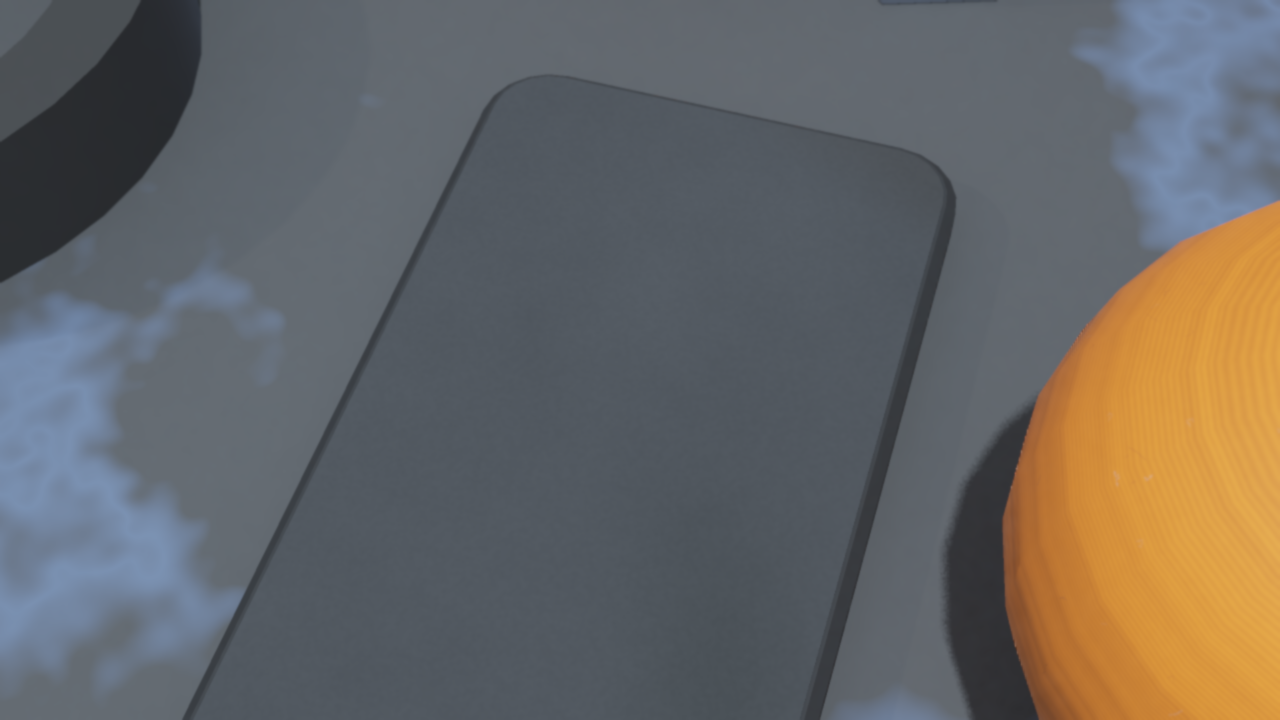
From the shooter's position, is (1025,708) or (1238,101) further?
(1238,101)

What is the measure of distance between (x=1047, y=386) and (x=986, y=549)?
44 millimetres

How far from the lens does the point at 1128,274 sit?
0.786ft

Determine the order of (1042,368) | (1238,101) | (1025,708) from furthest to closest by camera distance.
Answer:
(1238,101)
(1042,368)
(1025,708)

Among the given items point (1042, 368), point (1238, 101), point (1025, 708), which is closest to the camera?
point (1025, 708)

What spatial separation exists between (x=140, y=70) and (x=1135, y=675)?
0.17 meters

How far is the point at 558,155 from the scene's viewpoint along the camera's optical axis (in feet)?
0.80

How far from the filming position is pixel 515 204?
23.9 cm

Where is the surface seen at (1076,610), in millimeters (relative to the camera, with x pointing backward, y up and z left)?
(-158, -23, -41)

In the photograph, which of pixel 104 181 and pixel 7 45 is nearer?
pixel 104 181

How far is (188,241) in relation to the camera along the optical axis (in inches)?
9.72

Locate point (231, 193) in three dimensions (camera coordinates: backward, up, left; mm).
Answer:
(-252, 25, 61)

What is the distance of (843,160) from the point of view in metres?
0.24

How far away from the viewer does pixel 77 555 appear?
218 millimetres

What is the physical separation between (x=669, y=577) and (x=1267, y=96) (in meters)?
0.13

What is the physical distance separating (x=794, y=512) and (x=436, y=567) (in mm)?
45

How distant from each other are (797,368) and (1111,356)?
6.3 centimetres

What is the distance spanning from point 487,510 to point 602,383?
0.02 metres

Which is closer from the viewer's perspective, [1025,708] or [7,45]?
[1025,708]

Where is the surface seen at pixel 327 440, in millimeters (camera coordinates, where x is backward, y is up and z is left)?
(-217, -10, 40)

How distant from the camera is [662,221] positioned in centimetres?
23.6

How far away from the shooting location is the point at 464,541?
0.683 feet

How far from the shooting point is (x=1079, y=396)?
6.50 inches
